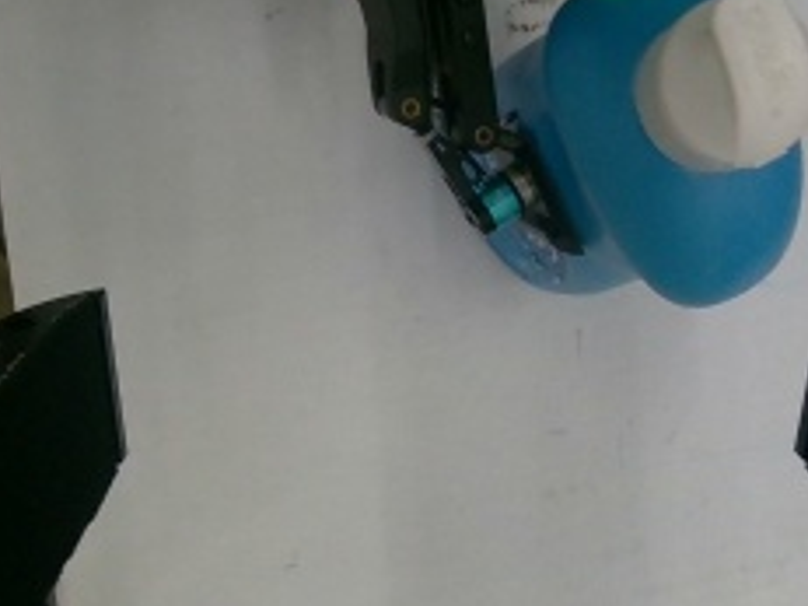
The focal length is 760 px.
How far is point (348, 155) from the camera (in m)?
0.328
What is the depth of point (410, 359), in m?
0.330
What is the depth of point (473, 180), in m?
0.218
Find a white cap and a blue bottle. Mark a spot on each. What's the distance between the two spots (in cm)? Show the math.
White cap: at (729, 71), depth ~ 14.0 cm
Blue bottle: at (659, 92), depth ~ 15.3 cm
Difference across the image ~ 0.8 cm
Depth difference = 15.3 - 14.0 = 1.3 cm
Total distance = sqrt(difference across the image**2 + depth difference**2) = sqrt(0.8**2 + 1.3**2) = 1.5 cm
